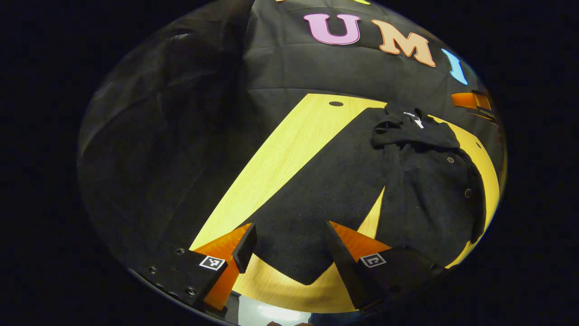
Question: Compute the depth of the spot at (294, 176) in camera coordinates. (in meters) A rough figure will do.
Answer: Around 0.21 meters.

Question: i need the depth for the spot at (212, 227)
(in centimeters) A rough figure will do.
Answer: Around 15 centimeters.

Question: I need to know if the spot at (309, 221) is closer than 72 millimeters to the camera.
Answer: No.

